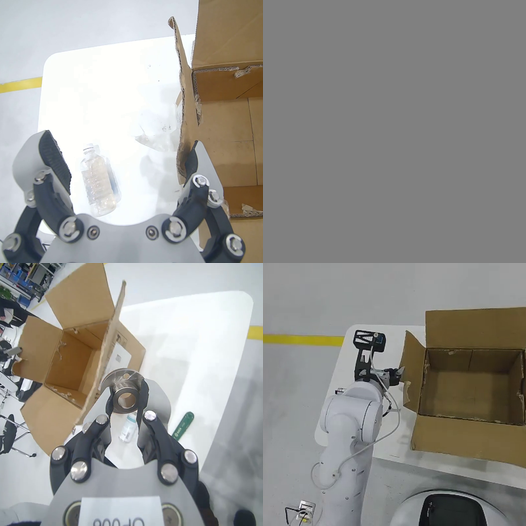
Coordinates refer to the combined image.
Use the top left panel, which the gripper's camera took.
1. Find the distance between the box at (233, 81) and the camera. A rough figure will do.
11 inches
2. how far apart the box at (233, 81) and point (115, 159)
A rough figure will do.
13 inches
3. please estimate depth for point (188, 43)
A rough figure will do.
16 inches
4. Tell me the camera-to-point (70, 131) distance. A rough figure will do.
17 inches
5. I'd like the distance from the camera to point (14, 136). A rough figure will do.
46 inches
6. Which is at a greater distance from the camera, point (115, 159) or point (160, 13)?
point (160, 13)
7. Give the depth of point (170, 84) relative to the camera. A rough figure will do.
16 inches
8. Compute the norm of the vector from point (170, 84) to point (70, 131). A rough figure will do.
13 inches
